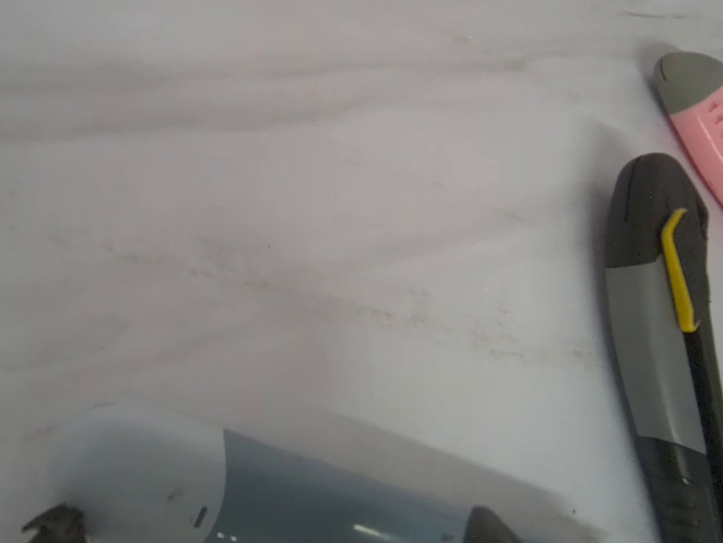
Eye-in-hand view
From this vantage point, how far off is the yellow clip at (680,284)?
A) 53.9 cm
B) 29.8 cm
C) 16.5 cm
C
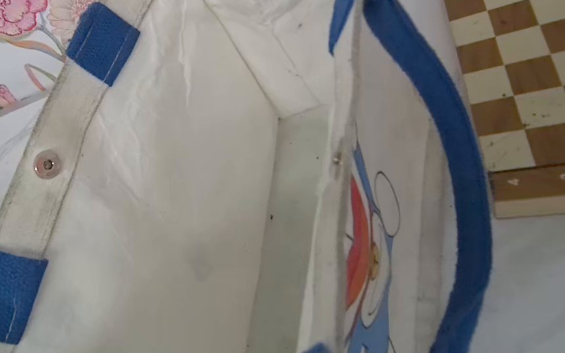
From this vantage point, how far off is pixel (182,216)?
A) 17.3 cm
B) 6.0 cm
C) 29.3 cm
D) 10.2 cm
C
